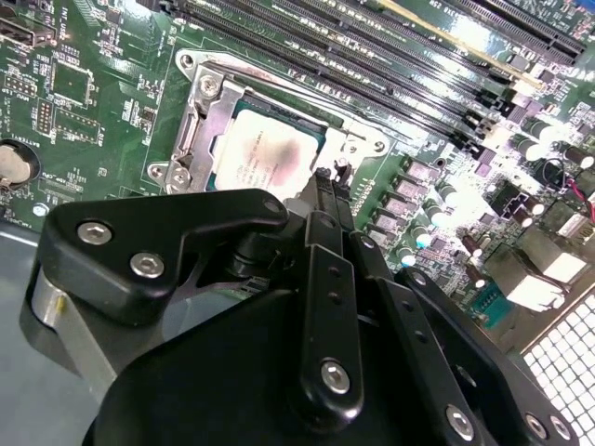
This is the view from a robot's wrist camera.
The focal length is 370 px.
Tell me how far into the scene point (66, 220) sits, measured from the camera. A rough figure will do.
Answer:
It's roughly 0.07 meters from the lens.
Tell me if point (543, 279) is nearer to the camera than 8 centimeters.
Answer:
no
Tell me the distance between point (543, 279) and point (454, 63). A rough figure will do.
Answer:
roughly 0.11 meters
